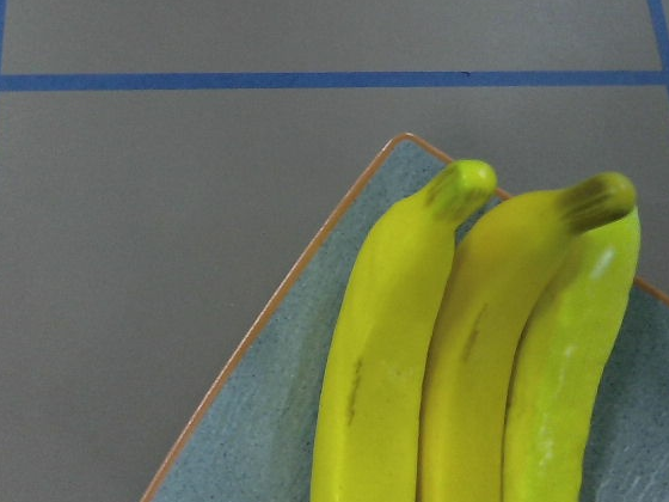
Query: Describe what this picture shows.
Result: Three yellow bananas, possibly artificial, lie side by side on a blue-grey plate with a brown rim, on a grey surface marked with blue tape.
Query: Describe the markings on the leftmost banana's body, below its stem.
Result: A dark, thin streak
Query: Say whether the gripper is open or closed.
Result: The gripper isn't visible in the photo, so I can't tell.
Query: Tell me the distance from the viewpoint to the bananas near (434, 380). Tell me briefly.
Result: The bananas near (434, 380) sits 219 mm from the camera.
